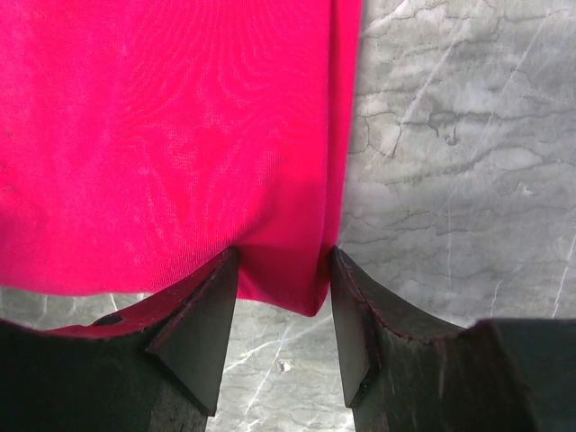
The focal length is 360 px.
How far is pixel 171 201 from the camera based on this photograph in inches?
5.84

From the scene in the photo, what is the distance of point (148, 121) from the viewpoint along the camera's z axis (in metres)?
0.136

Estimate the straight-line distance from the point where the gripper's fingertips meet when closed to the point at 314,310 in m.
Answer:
0.029

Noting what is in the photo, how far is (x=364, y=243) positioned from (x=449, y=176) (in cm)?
4.1

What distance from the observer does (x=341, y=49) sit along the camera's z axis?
0.116m

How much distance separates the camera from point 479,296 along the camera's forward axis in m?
0.145

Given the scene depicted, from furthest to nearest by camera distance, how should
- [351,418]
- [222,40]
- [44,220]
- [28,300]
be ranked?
[28,300], [44,220], [222,40], [351,418]

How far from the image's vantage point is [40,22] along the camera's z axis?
128mm

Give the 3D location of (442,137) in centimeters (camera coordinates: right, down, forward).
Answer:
(5.1, -2.7, 12.3)

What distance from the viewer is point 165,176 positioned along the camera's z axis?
0.474 ft

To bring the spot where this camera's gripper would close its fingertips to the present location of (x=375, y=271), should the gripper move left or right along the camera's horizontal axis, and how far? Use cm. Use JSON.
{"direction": "right", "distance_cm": 3.9}

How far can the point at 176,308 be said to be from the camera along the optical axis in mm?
86

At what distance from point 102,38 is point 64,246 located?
0.323 feet

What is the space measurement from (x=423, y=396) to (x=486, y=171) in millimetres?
99

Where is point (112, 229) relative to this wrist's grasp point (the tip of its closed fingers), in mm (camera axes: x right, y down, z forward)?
(-78, -11, 11)

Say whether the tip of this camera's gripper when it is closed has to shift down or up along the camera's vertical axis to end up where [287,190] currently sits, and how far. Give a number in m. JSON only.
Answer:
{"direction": "up", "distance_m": 0.028}

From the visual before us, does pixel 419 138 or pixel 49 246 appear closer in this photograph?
pixel 419 138

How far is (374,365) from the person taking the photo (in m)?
0.067

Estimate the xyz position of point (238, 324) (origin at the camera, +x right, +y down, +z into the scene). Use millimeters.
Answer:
(-28, 55, 177)

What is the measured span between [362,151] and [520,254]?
0.073 m

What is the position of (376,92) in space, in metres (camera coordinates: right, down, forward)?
(0.028, -0.042, 0.122)

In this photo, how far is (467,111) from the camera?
11.8 cm

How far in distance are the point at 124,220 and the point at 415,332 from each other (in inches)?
5.33

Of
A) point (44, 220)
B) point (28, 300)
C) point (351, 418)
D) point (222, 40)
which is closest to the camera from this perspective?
point (351, 418)

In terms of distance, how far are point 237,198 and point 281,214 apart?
0.019 m

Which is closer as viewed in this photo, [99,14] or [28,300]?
[99,14]
